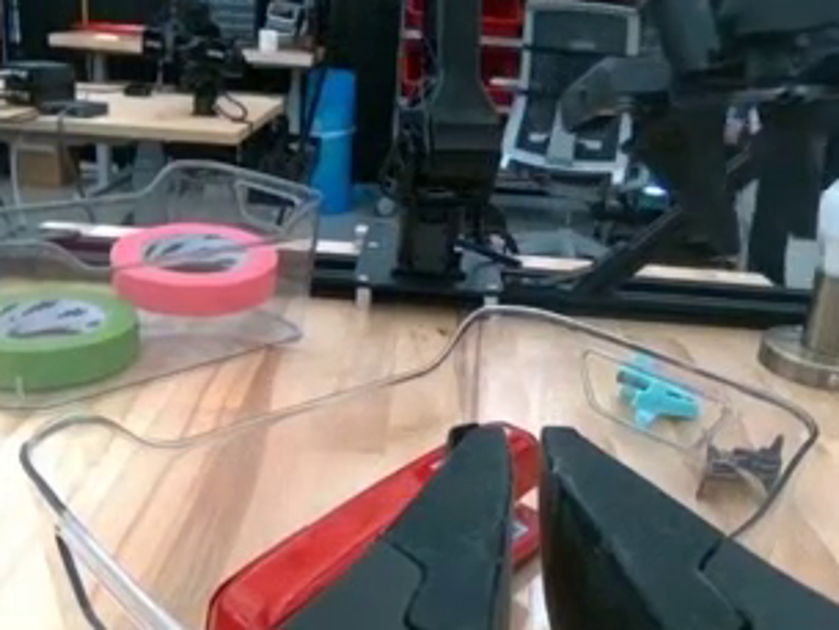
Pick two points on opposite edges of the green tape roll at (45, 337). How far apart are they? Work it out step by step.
Real size ≈ 6.7 cm
Edge pixels: (32, 283), (47, 389)
Size in pixels = √((47 − 32)² + (389 − 283)²) = 107 px
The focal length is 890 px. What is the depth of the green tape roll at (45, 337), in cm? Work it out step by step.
Depth = focal length × real size ÷ size in pixels = 890 × 6.7 ÷ 107 = 55.7 cm
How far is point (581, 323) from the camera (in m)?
0.74
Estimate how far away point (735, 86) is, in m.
0.45
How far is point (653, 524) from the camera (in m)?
0.08
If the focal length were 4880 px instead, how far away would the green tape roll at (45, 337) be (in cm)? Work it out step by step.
Depth = focal length × real size ÷ size in pixels = 4880 × 6.7 ÷ 107 = 305.6 cm
